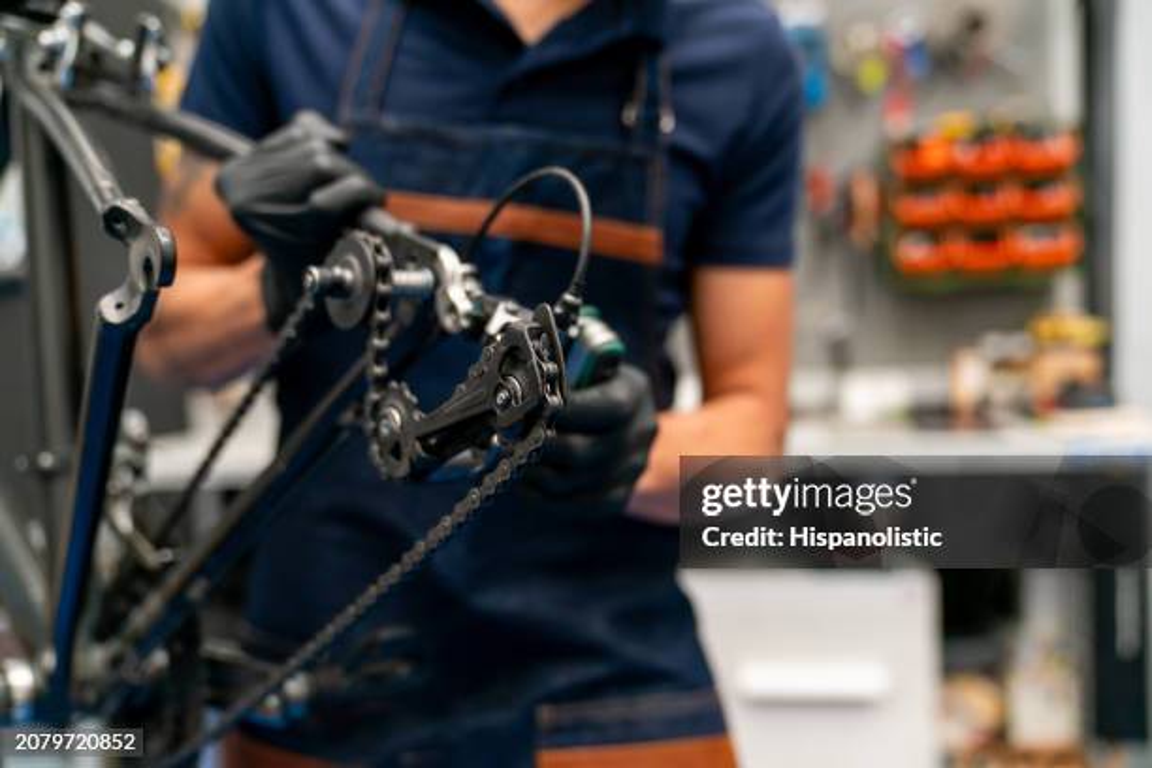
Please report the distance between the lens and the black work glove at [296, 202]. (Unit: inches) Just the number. 42.1
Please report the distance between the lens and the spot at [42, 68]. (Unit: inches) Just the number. 46.6
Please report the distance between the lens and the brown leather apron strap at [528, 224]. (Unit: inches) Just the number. 49.9
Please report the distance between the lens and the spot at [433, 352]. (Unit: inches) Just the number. 40.5
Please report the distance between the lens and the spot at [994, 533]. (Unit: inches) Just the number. 33.4
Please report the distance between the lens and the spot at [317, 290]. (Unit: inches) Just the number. 39.0
